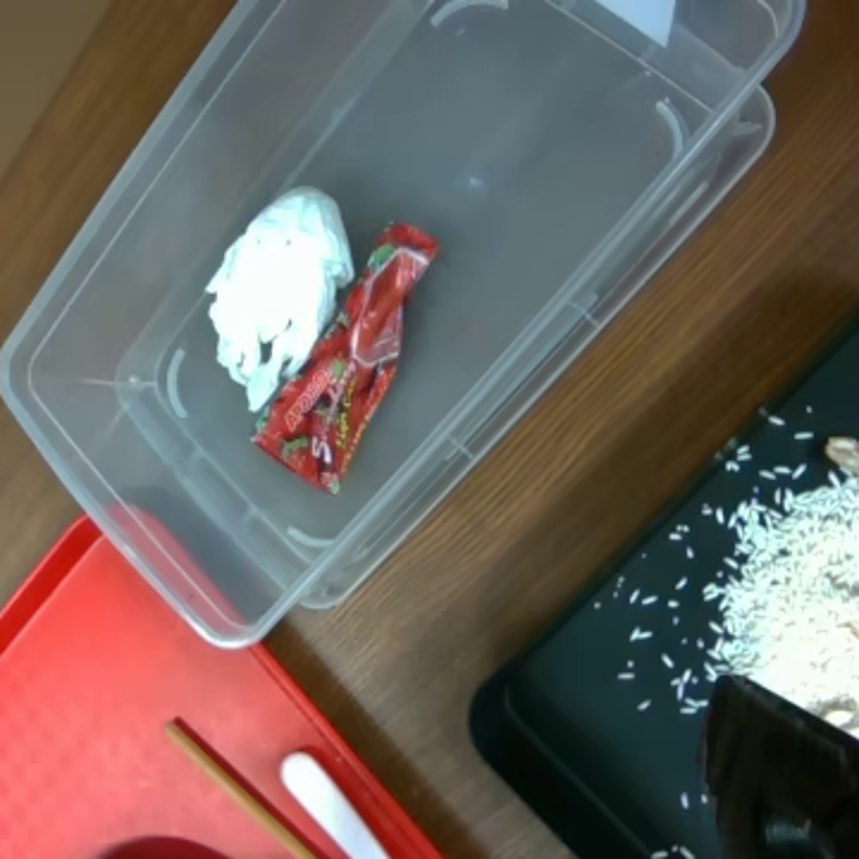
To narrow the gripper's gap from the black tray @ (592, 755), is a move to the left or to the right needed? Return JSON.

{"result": "right"}

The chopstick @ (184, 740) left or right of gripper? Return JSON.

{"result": "left"}

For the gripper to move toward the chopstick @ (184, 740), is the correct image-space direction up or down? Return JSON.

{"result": "down"}

